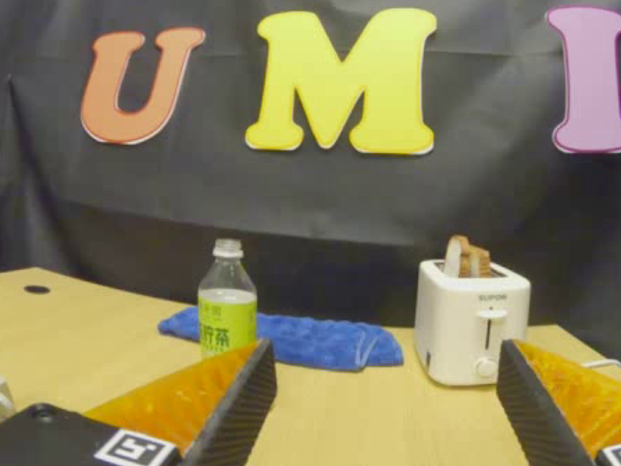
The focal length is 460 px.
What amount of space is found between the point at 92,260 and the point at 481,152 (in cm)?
86.8

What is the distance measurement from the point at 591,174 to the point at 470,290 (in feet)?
1.121

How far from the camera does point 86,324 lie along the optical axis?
0.673m

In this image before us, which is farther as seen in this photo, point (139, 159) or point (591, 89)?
point (139, 159)

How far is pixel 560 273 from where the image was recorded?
2.189 ft

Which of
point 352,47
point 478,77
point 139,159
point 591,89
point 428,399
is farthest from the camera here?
point 139,159

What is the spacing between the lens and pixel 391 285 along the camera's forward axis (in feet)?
2.487

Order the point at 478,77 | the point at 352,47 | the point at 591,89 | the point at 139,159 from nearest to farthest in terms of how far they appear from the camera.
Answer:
the point at 591,89 → the point at 478,77 → the point at 352,47 → the point at 139,159

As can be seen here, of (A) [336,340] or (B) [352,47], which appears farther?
(B) [352,47]

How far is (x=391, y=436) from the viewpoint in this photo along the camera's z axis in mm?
421

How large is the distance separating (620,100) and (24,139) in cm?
135.5

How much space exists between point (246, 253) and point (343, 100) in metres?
0.365

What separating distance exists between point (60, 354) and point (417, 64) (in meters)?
0.791

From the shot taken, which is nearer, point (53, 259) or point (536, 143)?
point (536, 143)

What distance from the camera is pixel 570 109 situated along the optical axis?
23.53 inches

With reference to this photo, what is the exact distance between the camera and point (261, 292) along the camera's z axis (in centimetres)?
82.9

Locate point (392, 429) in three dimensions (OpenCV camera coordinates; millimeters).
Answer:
(76, 246, 437)

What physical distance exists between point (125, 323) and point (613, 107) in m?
0.911

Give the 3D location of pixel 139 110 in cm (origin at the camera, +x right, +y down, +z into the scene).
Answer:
(-39.0, -28.5, 90.4)

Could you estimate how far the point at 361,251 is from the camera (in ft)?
2.495

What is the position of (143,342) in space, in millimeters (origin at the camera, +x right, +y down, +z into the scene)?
(-260, 199, 638)

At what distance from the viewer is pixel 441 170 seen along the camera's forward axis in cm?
70.9

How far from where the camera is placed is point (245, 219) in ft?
2.686
